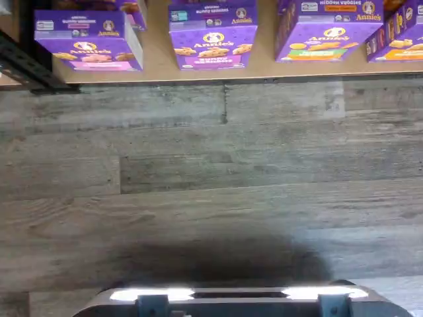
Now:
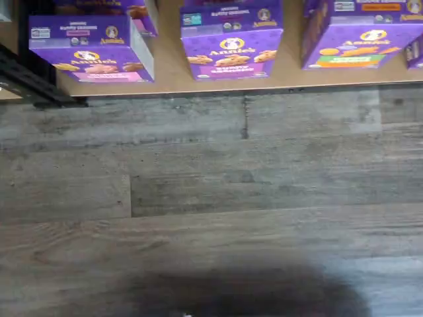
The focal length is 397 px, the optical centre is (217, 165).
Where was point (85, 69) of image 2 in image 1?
[82, 58]
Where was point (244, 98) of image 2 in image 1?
[223, 86]
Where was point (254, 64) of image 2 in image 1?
[233, 56]
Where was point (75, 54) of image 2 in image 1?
[75, 44]
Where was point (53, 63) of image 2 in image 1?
[54, 52]
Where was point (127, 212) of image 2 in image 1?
[117, 190]
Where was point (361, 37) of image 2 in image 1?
[324, 33]
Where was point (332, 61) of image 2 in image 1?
[300, 55]
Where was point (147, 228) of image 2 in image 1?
[136, 203]
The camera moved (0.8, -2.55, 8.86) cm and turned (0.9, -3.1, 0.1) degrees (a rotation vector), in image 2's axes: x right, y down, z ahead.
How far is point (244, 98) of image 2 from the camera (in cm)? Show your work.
Same point in image 1: (223, 86)
Lens distortion: small
Without the rotation = (223, 86) rotated by (-0.9, 3.1, -0.1) degrees = (244, 92)
Parallax in y = 92 - 98 = -6 px, too small to triangulate
Depth: about 80.4 cm
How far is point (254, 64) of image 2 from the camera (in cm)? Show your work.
Same point in image 1: (233, 56)
Lens distortion: small
Without the rotation = (233, 56) rotated by (-0.9, 3.1, -0.1) degrees = (254, 62)
Parallax in y = 62 - 64 = -2 px, too small to triangulate
Depth: about 65.6 cm
